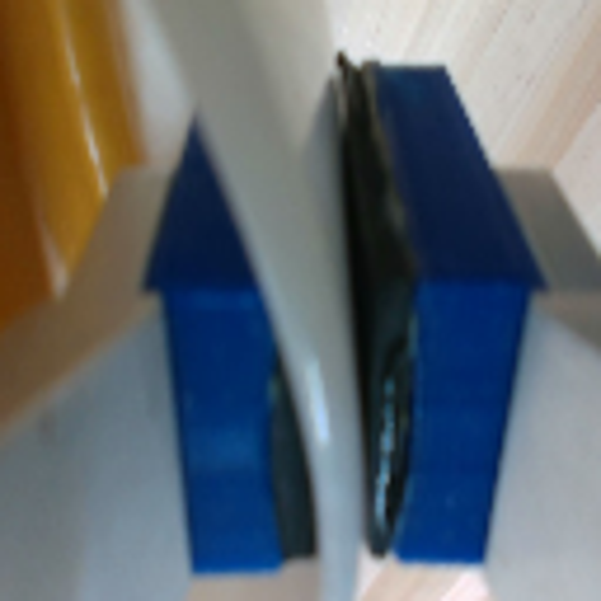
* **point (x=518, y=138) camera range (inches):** 12.3
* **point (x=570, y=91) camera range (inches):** 11.8
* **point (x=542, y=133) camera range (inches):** 12.3
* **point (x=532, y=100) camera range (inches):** 11.9
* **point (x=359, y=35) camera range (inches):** 11.4
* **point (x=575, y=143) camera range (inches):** 12.3
